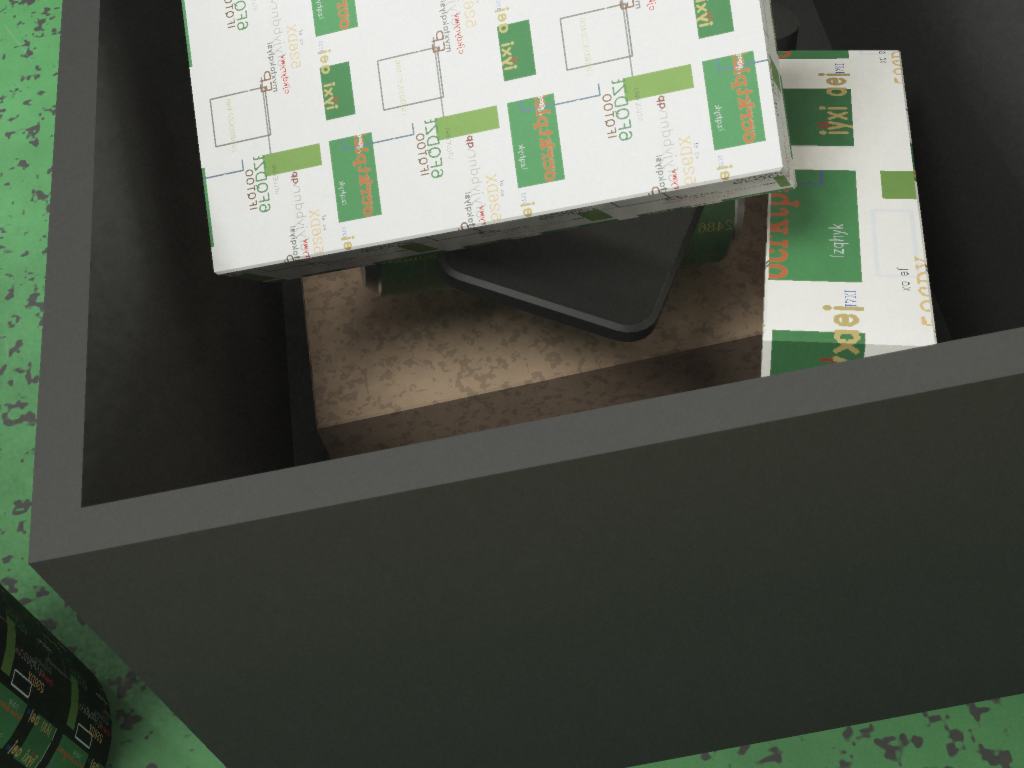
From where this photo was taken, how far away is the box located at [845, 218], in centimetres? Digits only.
41.3

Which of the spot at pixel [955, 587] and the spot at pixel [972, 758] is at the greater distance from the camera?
spot at pixel [972, 758]

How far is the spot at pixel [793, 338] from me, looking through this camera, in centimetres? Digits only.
36.9

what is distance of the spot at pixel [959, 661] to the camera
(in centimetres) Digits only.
43.4

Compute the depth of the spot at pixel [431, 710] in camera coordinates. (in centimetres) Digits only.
40.1

